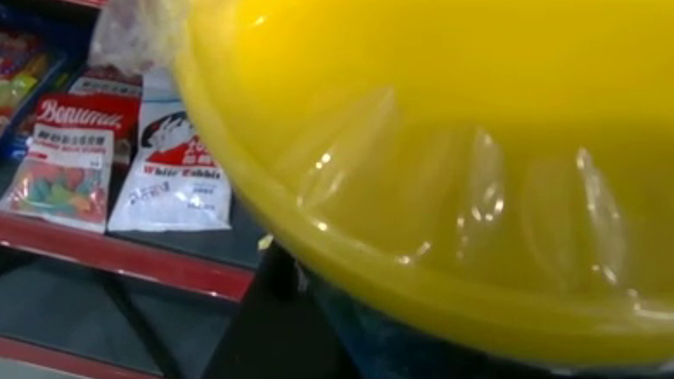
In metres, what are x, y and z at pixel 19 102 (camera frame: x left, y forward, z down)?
(0.398, 0.767, -0.111)

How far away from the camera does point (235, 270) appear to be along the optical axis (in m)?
0.68

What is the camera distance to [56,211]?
2.324ft

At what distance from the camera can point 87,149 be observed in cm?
72.4

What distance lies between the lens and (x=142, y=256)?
70.1 cm

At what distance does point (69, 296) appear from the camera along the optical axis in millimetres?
1082

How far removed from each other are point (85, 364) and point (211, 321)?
8.35 inches

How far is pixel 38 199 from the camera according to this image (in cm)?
71.4

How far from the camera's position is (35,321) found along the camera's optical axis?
106.6 cm

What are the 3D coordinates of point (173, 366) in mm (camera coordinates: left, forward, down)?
(269, 1018, 295)

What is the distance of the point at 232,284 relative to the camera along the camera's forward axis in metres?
0.69

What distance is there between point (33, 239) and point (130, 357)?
0.38 m

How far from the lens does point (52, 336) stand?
1.05 meters

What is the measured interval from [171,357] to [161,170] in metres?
0.45

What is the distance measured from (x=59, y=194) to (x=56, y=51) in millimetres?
229

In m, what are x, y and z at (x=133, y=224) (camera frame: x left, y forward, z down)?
(0.233, 0.699, 0.039)
